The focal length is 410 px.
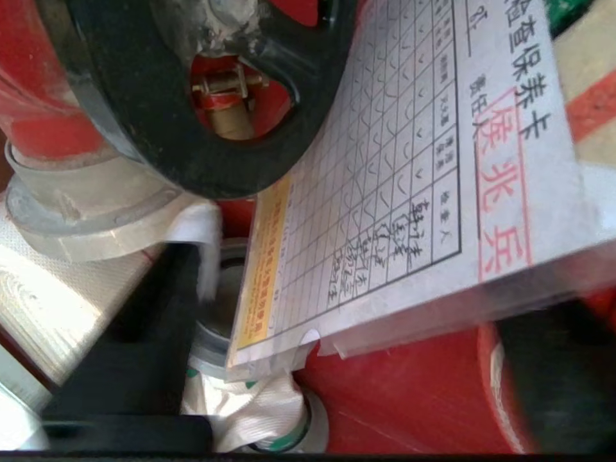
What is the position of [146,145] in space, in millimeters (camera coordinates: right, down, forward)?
(-38, -20, 100)

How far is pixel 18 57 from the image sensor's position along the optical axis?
0.437 ft

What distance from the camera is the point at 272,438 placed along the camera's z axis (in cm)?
38.3

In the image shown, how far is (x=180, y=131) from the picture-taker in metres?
0.109

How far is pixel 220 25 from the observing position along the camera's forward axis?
0.423 feet

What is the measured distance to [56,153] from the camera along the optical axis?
0.187 m

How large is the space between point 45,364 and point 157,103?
0.385m

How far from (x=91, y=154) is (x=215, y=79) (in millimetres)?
69

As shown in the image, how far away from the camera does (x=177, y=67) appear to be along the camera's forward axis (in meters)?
0.103

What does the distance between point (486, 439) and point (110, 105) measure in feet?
1.247

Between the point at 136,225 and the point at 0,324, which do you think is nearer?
the point at 136,225

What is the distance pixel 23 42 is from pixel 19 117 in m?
0.048

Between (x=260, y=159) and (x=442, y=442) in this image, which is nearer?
(x=260, y=159)

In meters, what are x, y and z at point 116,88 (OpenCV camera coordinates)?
(-0.041, -0.030, 0.089)

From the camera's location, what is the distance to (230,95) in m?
0.218

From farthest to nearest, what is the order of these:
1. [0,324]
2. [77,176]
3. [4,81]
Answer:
[0,324] > [77,176] > [4,81]

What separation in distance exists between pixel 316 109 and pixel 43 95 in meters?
0.096

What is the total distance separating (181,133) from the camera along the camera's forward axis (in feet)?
0.358

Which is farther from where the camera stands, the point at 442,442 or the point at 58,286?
the point at 442,442

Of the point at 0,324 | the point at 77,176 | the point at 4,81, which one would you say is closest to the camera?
the point at 4,81

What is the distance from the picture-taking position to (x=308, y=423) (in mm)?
430

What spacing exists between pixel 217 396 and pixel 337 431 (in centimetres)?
20.4

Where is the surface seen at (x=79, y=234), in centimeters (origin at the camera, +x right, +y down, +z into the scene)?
(-10.7, 0.2, 19.6)
